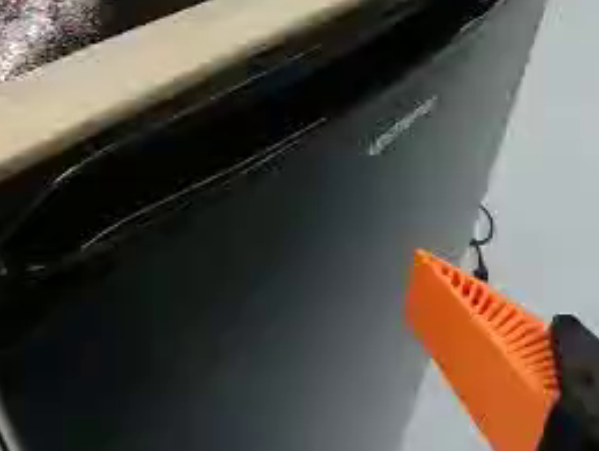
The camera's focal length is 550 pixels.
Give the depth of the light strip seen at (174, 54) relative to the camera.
Looks like 8.8 inches.
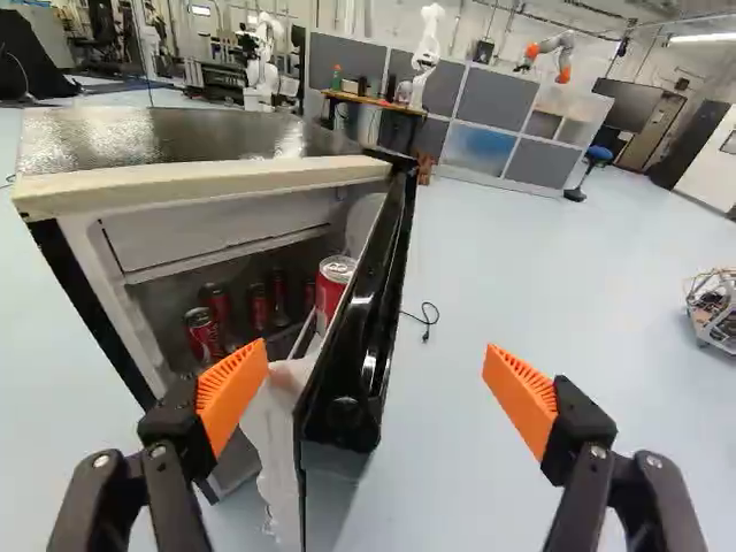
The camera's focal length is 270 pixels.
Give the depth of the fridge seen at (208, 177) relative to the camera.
Looks like 11.3 inches.
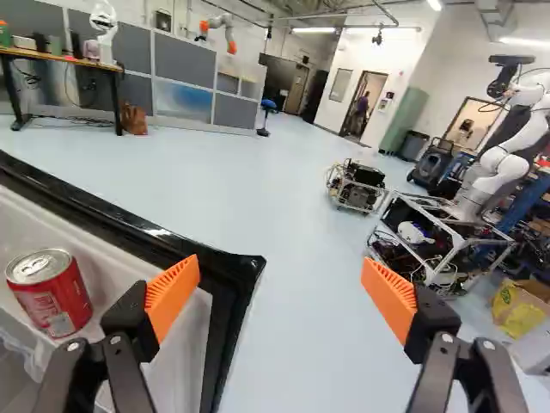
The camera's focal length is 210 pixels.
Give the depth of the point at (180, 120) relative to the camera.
Looks like 128.2 inches.
